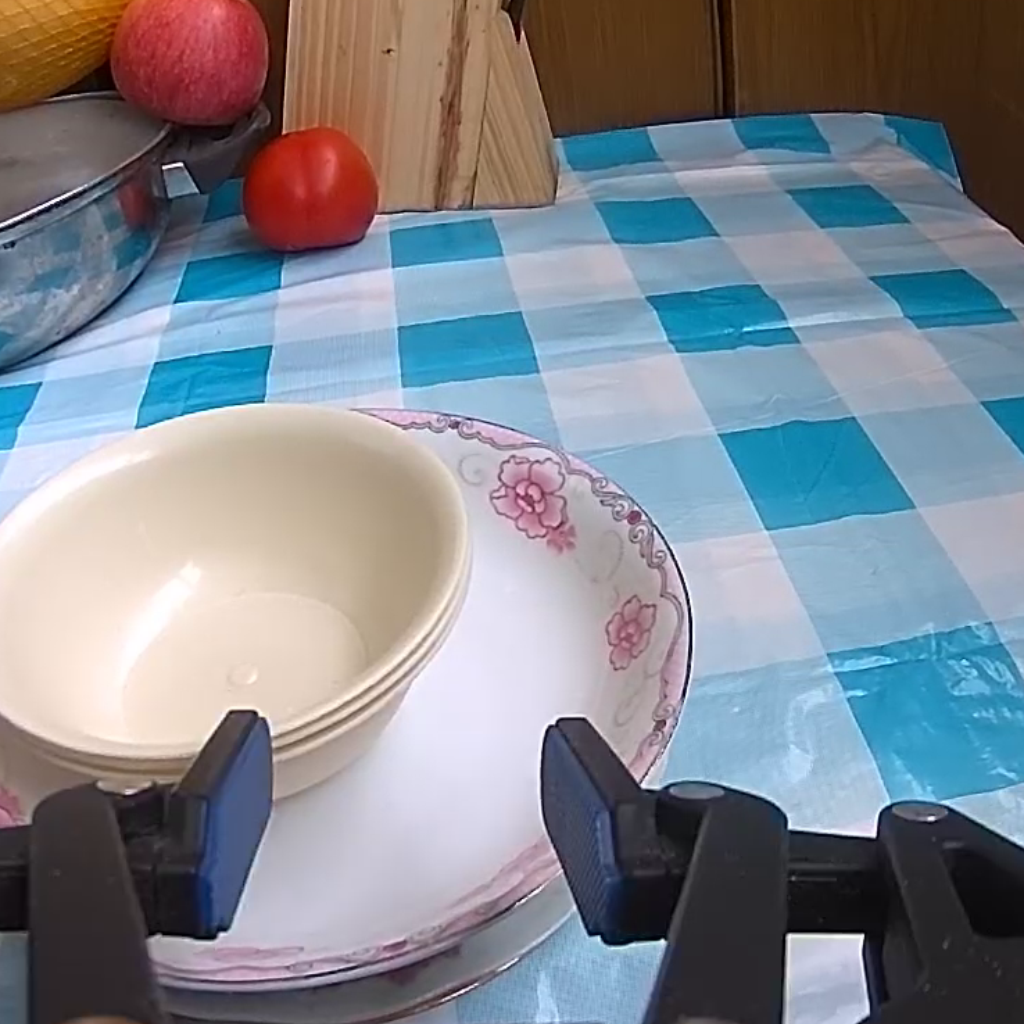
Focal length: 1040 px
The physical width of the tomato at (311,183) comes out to 6.8 centimetres.
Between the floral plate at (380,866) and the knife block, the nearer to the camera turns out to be the floral plate.
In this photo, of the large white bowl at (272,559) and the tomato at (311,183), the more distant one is the tomato.
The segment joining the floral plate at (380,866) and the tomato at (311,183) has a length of 36.9 centimetres.
